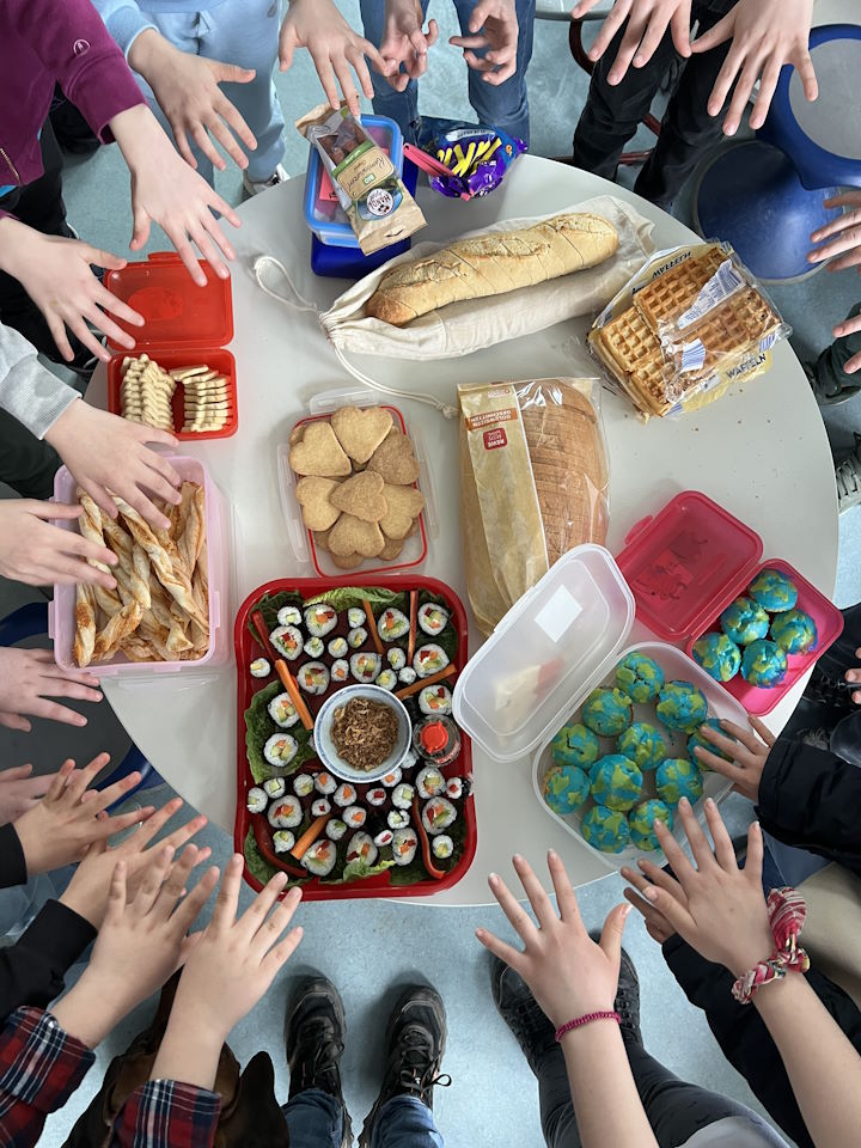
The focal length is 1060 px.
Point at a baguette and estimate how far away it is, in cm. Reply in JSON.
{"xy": [492, 266], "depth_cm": 134.0}
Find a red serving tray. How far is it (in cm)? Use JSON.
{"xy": [315, 703], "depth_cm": 128.4}
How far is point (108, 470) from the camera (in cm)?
124.6
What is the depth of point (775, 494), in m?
1.360
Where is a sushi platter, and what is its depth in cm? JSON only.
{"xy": [352, 737], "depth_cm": 125.1}
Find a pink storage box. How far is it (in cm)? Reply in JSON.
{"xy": [215, 584], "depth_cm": 128.4}
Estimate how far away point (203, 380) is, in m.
1.357
